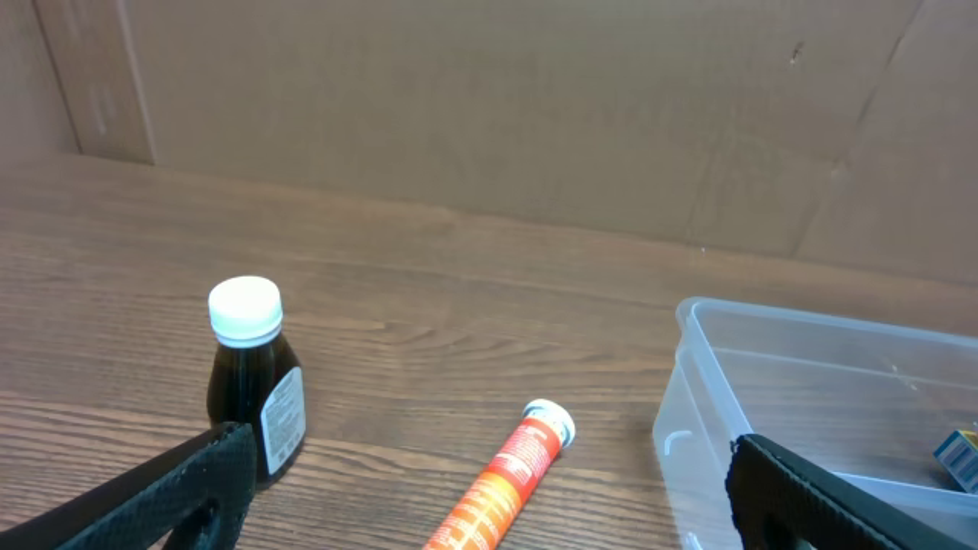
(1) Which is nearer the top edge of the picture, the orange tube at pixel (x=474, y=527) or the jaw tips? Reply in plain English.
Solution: The jaw tips are closer to the top edge than the orange tube at pixel (x=474, y=527).
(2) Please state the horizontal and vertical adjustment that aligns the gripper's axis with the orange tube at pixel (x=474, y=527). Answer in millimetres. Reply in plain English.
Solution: The alignment correction needed for the orange tube at pixel (x=474, y=527) in the tool frame is 7 mm to the left and 130 mm down.
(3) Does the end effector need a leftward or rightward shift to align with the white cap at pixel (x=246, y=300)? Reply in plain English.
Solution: To reach the white cap at pixel (x=246, y=300), the hand has to go left.
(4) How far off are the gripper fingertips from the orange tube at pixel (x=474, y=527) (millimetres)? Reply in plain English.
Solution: The distance separating the orange tube at pixel (x=474, y=527) from the fingertips is 154 mm.
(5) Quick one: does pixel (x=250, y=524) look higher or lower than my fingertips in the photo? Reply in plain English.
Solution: Pixel (x=250, y=524) is lower in the photo.
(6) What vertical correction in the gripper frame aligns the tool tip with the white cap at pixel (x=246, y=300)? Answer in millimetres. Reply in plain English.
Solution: The gripper's vertical error to the white cap at pixel (x=246, y=300), expressed in its own frame, is 32 mm down.
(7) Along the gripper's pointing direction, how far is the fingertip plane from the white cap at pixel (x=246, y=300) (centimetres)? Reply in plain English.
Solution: The axial distance from the jaws to the white cap at pixel (x=246, y=300) is 11.8 cm.
